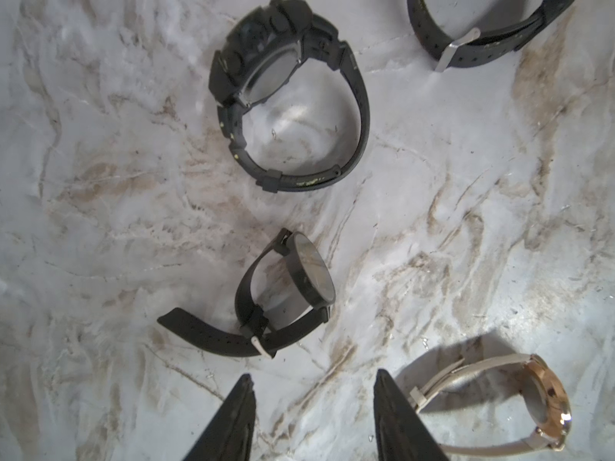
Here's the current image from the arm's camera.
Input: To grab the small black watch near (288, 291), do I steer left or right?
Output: Left
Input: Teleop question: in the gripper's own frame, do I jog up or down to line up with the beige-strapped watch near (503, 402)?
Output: Down
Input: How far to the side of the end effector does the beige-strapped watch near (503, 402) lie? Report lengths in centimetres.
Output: Right by 10.9 cm
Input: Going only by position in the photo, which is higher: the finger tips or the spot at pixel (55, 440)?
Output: The finger tips
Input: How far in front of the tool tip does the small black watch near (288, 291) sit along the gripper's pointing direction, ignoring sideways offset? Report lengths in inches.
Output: Approximately 2.6 in
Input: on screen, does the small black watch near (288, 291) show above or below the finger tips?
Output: Above
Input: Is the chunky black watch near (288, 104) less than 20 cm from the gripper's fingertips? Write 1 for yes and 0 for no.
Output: 1
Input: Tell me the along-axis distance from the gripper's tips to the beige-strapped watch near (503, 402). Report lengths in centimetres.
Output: Approximately 2.8 cm
